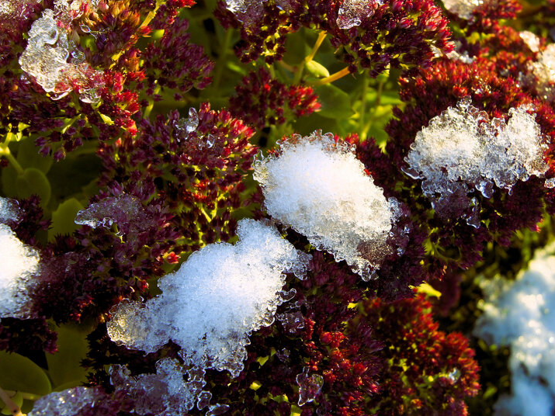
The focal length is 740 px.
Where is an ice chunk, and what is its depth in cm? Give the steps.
Position in the image: (213, 299)
Edges: (131, 348), (295, 249)
Size in the image = sqrt((295 - 131)^2 + (348 - 249)^2) = 192 px
Actual size ≈ 6.8 cm
Depth = focal length * actual size / size in the image = 740 * 6.8 / 192 = 26.2 cm
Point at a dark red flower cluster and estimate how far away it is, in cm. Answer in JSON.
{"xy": [74, 57], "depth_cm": 26.9}
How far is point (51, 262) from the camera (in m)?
0.264
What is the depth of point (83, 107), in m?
0.266
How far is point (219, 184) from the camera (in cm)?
28.3
